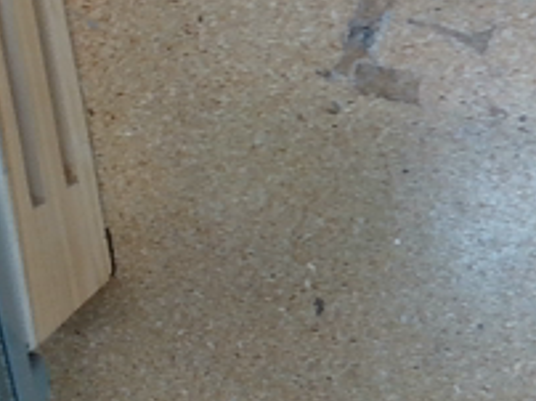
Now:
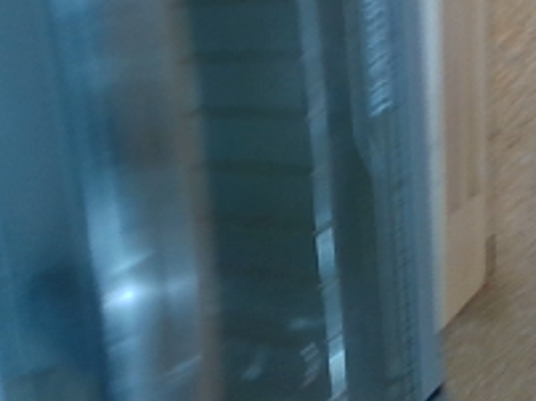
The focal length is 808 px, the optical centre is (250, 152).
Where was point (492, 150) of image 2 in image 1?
[91, 129]
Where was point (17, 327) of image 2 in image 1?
out of view
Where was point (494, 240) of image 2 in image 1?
[110, 230]
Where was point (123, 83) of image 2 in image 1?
out of view
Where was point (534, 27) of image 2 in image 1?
out of view
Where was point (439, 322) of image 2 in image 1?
[32, 335]
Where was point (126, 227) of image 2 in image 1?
out of view
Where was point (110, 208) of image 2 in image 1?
out of view
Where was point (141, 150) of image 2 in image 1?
out of view
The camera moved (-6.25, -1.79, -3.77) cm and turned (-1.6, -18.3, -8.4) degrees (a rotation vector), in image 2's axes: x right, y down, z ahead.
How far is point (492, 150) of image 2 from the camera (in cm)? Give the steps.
Match in image 1: (91, 129)
Lens distortion: small
Corrected for the turn = (91, 129) rotated by (1.6, 18.3, 8.4) degrees = (357, 103)
Shift in x = 357 - 492 = -135 px
Pixels from centre = 357 - 250 = 107 px
Depth = (focal length · move right - pixels from centre · move ahead) / shift = (808 · (-6.25) - 107 · (-3.77)) / (-135) = (-5050 - (-403.39)) / (-135) = -4646.61 / (-135) = 34.4 cm
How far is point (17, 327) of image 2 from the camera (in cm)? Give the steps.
Match in image 1: out of view, so can't triangulate
Depth ≈ 16.5 cm
